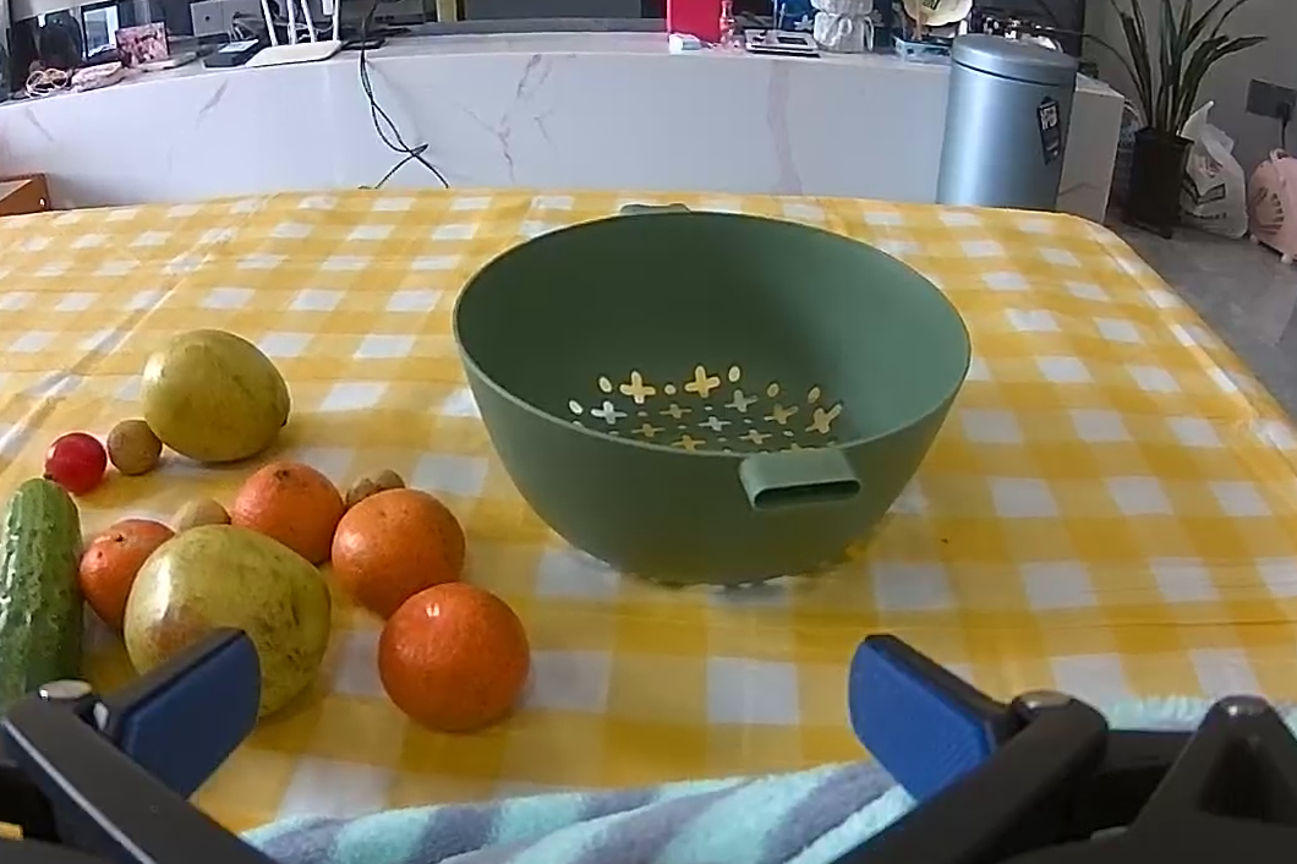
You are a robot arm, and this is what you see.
Direction check: does moving the tomato at 78,461 to the green bowl at 710,395 mean going left or right in the image? right
Would a person carrying the green bowl at 710,395 over to the orange at 452,644 have to move it toward the right or the left side of the photo? left
To bring the orange at 452,644 to the cucumber at 31,638, is the motion to the right or to the left in the image? left
Would you say the green bowl at 710,395 is closer to the viewer than the orange at 452,644, or farther from the viewer? farther
